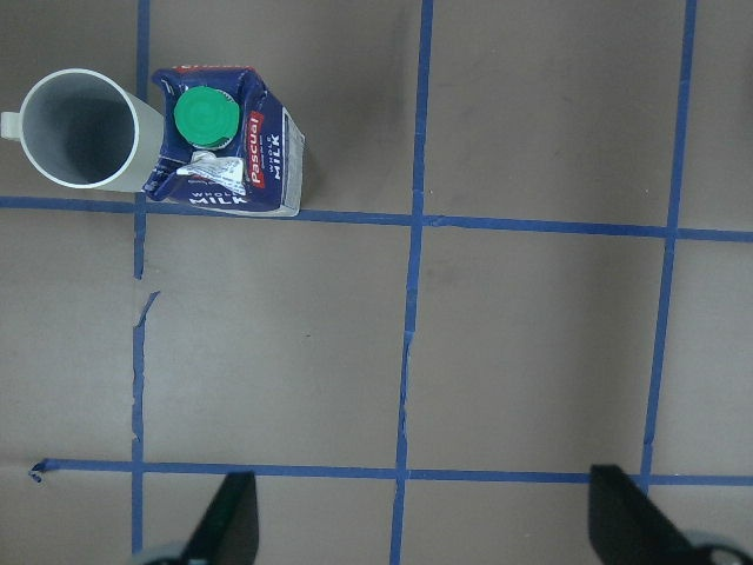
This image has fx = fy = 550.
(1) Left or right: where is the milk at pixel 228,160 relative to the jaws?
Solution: left
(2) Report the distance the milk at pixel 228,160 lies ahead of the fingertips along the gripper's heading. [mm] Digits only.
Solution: 149
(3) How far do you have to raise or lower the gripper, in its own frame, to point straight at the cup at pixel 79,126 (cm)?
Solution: up by 15.3
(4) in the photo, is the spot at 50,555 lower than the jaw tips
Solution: yes
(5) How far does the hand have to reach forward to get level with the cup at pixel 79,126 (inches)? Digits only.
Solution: 12.1
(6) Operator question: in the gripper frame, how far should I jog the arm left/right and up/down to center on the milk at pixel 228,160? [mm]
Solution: left by 94, up by 108
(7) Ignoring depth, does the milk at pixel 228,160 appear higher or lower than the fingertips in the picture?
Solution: higher
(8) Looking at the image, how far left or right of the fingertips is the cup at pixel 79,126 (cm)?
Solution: left by 26.0
